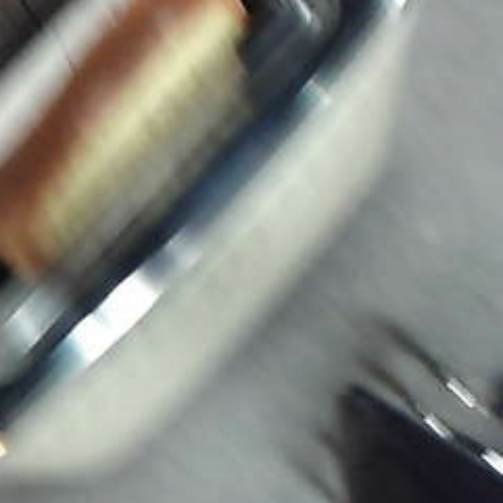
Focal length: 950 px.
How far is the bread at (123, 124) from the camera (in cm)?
29.4
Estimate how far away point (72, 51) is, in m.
0.308
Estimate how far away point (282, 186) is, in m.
0.313
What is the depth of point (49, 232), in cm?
28.7
